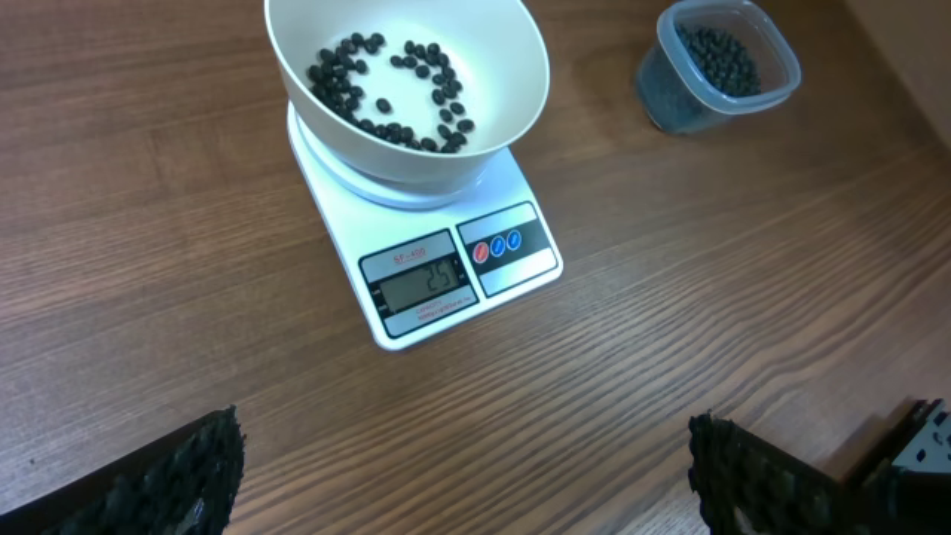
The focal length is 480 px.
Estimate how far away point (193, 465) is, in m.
0.08
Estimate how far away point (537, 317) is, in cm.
36.1
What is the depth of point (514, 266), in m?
0.35
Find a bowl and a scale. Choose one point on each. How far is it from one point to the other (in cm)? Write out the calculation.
Bowl: at (486, 34), depth ≈ 33.5 cm
Scale: at (448, 250), depth ≈ 32.8 cm
Difference across the image ≈ 15.3 cm
Depth difference = 33.5 - 32.8 = 0.7 cm
Straight-line distance = sqrt(difference across the image^2 + depth difference^2) = sqrt(15.3^2 + 0.7^2) = 15.3 cm
